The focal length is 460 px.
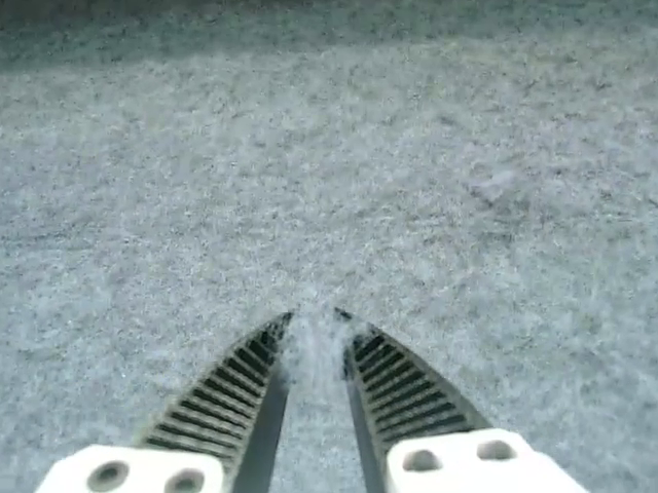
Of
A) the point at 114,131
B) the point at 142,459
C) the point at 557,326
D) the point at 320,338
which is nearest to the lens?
the point at 142,459

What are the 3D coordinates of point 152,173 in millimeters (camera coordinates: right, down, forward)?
(-99, -40, 260)

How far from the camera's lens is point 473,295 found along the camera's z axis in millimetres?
213

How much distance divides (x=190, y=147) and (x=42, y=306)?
0.113 meters

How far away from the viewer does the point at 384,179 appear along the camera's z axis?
249mm

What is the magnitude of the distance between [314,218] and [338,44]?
0.446 ft

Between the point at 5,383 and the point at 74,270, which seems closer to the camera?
the point at 5,383

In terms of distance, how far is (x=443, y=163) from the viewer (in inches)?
9.89

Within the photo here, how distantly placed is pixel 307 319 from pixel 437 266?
0.110 m

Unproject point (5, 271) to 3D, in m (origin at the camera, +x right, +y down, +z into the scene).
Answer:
(-0.163, 0.013, 0.234)

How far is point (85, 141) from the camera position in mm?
276

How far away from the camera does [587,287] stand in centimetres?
21.2

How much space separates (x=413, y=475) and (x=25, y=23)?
409 mm

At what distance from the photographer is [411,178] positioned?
24.8 centimetres

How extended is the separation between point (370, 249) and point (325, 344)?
0.108 metres

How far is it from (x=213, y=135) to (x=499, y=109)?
0.546 ft

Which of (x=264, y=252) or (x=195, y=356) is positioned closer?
(x=195, y=356)

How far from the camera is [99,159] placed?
0.879 ft

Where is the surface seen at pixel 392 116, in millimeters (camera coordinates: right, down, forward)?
(37, -75, 271)

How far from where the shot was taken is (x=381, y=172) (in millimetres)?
251

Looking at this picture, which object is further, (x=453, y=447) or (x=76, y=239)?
(x=76, y=239)

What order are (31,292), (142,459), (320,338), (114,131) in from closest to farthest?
(142,459), (320,338), (31,292), (114,131)

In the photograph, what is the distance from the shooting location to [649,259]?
216 mm
